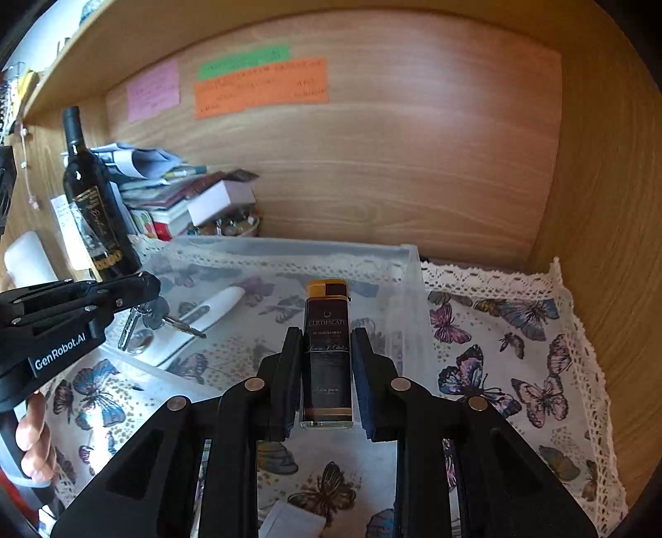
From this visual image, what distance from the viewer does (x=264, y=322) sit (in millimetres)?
244

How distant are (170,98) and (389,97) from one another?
0.330m

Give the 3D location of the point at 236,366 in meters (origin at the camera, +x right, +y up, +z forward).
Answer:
(-0.076, -0.079, 0.202)

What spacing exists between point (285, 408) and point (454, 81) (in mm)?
335

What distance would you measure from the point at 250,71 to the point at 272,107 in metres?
0.064

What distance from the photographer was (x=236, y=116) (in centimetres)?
29.0

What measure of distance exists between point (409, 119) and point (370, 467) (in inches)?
13.34

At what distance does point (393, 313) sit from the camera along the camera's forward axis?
247 millimetres

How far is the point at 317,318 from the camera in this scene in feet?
0.391

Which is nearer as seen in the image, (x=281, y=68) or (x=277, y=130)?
(x=281, y=68)

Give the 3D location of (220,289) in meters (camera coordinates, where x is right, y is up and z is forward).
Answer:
(-0.124, -0.018, 0.286)

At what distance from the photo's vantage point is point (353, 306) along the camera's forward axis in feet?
0.846

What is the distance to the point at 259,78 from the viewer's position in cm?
25.0

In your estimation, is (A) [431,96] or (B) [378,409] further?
(A) [431,96]

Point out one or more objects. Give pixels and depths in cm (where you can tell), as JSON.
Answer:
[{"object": "clear plastic bin", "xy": [410, 265]}, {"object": "dark wine bottle", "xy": [93, 203]}, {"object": "butterfly-print cloth", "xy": [517, 364], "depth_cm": 17.7}, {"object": "lighter", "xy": [328, 356], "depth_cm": 10.5}]

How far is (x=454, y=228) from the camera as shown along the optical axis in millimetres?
314

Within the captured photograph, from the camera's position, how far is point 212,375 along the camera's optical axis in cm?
19.2

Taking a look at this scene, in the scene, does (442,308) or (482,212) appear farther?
(482,212)
